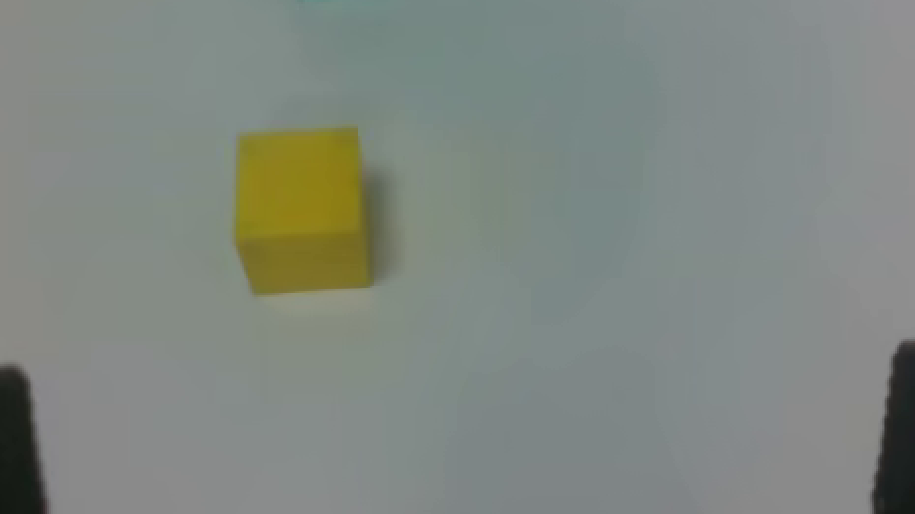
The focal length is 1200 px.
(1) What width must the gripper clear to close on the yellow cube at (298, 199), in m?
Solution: 0.038
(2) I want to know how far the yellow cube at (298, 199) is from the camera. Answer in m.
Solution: 0.366
